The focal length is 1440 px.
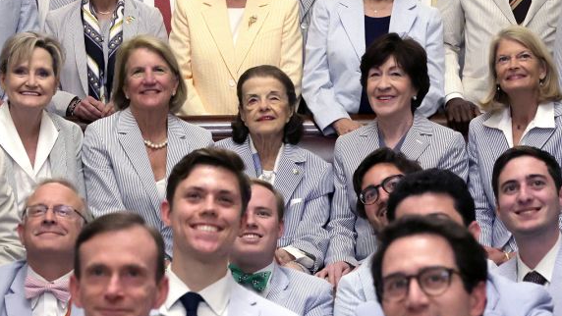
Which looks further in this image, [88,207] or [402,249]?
[88,207]

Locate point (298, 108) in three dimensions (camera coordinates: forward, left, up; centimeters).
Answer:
(605, -7, 21)

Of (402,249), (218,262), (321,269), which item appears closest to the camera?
(402,249)

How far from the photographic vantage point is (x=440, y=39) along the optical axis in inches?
240

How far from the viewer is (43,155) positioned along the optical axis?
18.0 ft

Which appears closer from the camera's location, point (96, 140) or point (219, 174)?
point (219, 174)

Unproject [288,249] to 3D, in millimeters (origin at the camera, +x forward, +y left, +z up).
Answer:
(5297, -27, -339)

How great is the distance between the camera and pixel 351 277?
4.58 meters

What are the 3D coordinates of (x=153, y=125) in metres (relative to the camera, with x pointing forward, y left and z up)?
(5.52, 0.49, 0.13)

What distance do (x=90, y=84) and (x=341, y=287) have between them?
198cm

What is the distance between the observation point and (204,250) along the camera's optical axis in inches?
164

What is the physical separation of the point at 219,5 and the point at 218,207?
6.91ft

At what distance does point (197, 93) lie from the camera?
20.1 ft

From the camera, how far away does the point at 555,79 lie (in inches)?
218

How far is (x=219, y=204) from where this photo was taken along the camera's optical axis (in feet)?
13.9

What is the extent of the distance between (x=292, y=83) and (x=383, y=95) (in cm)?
44

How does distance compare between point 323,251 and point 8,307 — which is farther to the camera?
point 323,251

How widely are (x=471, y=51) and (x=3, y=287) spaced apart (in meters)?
2.58

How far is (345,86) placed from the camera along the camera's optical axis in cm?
602

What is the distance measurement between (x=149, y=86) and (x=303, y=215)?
2.50 ft

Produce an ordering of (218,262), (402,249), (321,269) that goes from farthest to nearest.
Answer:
(321,269), (218,262), (402,249)

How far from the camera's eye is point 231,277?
4.28m

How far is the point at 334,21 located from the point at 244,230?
1674 millimetres
